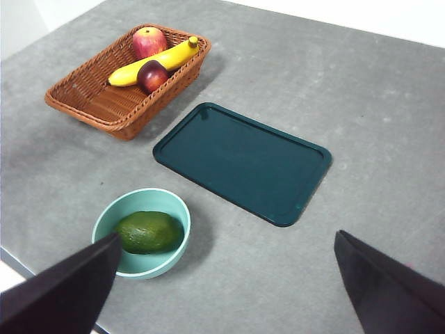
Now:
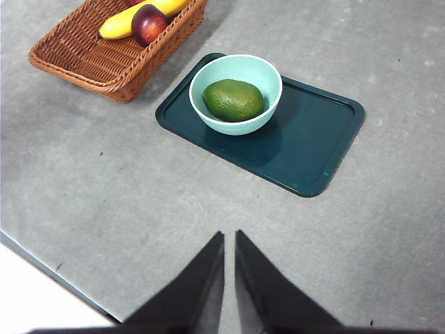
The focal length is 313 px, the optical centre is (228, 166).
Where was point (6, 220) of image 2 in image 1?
[9, 239]
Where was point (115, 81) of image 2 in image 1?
[120, 121]
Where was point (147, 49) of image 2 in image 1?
[149, 96]
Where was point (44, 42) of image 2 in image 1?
[59, 86]
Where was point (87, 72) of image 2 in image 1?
[95, 113]
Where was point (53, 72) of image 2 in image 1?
[65, 111]
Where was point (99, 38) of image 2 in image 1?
[107, 85]
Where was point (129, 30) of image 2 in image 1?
[135, 80]
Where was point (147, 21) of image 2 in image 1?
[151, 73]
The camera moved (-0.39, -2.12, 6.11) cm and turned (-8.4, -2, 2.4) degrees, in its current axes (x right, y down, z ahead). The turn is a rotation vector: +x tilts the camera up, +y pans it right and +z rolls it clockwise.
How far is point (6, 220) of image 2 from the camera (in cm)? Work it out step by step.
Match in image 1: (9, 239)
Lens distortion: small
Without the rotation = (9, 239) rotated by (8.4, 2, -2.4) degrees = (32, 199)
Disparity in x = 32 − 6 = 26 px
Pixels from centre = 32 − 228 = -196 px
Depth = (focal length × move right − pixels from centre × move ahead) / disparity = (313 × (-0.39) − (-196) × 6.11) / 26 = (-122.07 − (-1197.56)) / 26 = 1075.49 / 26 = 41.4 cm
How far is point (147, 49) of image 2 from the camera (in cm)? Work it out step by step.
Match in image 1: (149, 96)
Lens distortion: small
Without the rotation = (149, 96) rotated by (8.4, 2, -2.4) degrees = (153, 50)
Disparity in x = 153 − 147 = 6 px, too small to triangulate
Depth ≈ 45.8 cm
